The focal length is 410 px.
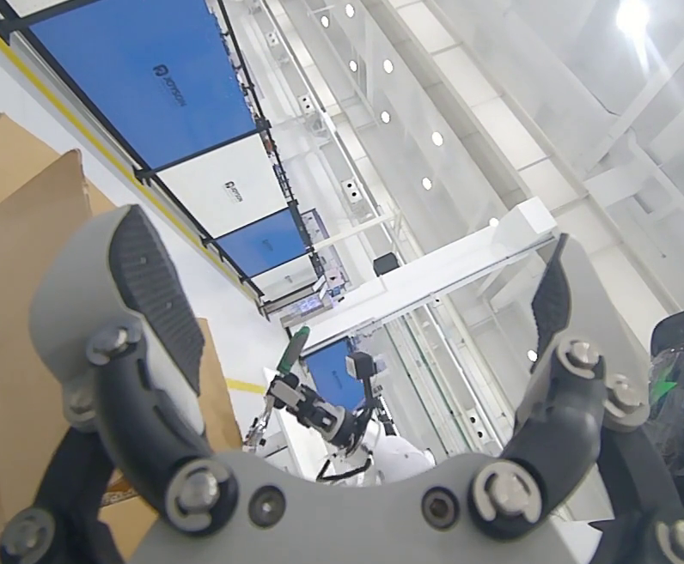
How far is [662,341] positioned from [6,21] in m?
2.894

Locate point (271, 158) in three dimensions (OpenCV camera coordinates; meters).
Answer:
(-0.634, -1.104, 3.584)

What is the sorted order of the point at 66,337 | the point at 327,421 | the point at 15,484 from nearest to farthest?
the point at 66,337, the point at 15,484, the point at 327,421

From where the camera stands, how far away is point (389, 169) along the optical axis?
7297 millimetres

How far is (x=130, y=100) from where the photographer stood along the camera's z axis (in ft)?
8.473

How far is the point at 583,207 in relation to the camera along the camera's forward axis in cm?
484.1

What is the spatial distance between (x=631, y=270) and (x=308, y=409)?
204.29 inches

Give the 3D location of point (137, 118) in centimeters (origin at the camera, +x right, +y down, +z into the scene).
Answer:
(-143.7, -112.9, 273.5)

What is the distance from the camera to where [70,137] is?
2.317 metres

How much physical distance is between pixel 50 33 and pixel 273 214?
2.534 meters

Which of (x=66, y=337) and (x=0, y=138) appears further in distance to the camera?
(x=0, y=138)

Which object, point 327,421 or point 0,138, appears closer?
point 0,138

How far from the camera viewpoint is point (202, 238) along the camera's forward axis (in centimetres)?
424.6

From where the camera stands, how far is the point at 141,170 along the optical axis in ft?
10.385

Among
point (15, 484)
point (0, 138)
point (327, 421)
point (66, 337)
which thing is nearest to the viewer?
point (66, 337)

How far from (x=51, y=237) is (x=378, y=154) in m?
7.459

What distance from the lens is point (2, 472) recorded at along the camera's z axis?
0.254m

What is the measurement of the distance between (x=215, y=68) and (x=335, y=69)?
17.581 ft

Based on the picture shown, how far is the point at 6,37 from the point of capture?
191.6cm

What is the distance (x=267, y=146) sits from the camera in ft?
11.312

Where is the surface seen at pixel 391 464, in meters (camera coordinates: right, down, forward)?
(0.076, 0.279, 0.671)

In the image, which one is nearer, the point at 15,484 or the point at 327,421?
the point at 15,484

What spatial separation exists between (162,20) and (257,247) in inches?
113.15
